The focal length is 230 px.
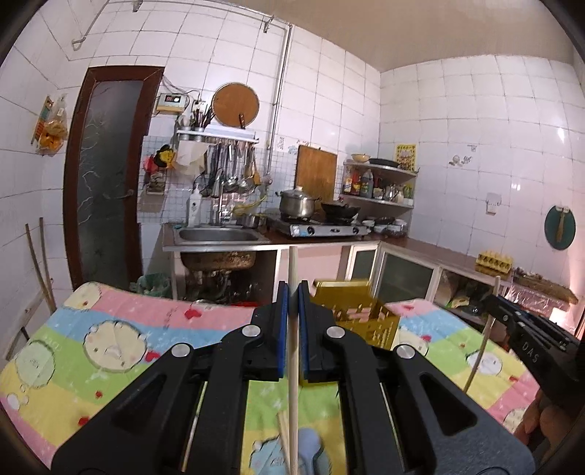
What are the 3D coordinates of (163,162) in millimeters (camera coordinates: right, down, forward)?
(-761, -412, 1130)

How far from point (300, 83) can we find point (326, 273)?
1.620 metres

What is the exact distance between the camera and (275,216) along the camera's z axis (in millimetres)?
1593

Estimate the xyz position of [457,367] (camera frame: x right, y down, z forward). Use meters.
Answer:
(0.341, 0.277, 0.308)

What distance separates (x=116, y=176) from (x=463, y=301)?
2489mm

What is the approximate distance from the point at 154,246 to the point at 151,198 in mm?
338

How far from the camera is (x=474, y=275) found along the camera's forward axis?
1056mm

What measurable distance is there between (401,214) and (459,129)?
3.543 feet

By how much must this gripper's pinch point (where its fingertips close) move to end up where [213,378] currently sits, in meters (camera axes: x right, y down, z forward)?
(-0.022, 0.007, -0.079)

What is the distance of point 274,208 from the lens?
1795 mm

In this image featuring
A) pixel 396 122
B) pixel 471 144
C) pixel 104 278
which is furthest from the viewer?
pixel 396 122

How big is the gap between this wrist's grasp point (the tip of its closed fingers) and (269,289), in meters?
1.247

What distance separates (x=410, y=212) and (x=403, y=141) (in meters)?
0.768

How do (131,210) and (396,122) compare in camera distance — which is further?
(396,122)

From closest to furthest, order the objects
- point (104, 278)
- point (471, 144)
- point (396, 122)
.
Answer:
point (104, 278) < point (471, 144) < point (396, 122)

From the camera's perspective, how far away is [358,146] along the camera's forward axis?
7.181ft

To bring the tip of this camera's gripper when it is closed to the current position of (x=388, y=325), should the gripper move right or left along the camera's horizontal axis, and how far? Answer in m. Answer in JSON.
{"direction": "right", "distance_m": 0.152}

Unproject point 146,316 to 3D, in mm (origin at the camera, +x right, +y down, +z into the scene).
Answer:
(-323, 185, 400)

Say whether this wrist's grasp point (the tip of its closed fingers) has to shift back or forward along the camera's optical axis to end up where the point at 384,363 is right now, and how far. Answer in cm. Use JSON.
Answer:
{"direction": "back", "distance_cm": 6.6}

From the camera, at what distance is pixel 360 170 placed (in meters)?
2.114

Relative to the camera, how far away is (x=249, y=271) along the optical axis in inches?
60.59

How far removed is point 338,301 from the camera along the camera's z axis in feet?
1.222

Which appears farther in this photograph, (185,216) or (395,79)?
(395,79)

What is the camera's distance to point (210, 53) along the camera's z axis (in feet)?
4.037

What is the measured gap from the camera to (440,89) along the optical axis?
1.574 metres

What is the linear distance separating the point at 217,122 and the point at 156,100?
1.631 ft

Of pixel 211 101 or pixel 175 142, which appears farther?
pixel 211 101
